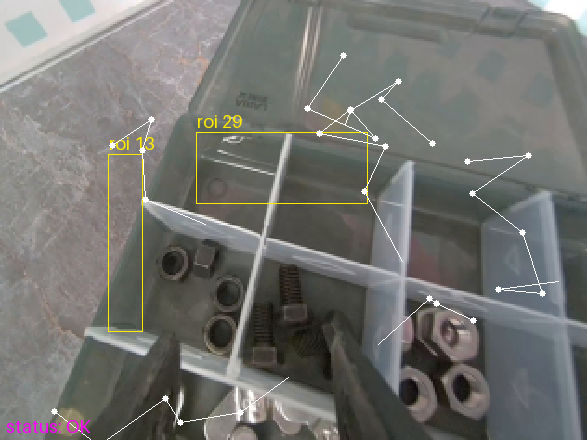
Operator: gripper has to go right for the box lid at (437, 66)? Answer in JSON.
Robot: {"estimate": true}
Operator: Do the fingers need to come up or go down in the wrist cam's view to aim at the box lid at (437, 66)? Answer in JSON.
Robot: {"estimate": "up"}
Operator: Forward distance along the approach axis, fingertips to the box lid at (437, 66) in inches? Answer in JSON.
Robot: {"estimate_in": 8.8}
